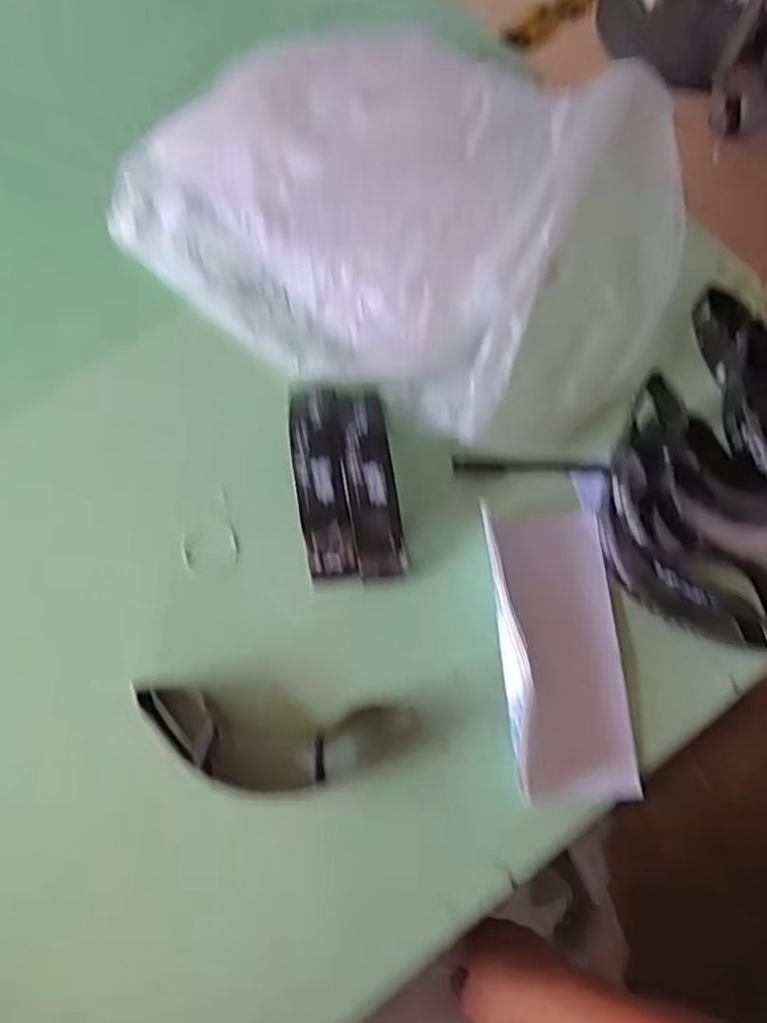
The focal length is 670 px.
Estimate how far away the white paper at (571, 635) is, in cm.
48.1
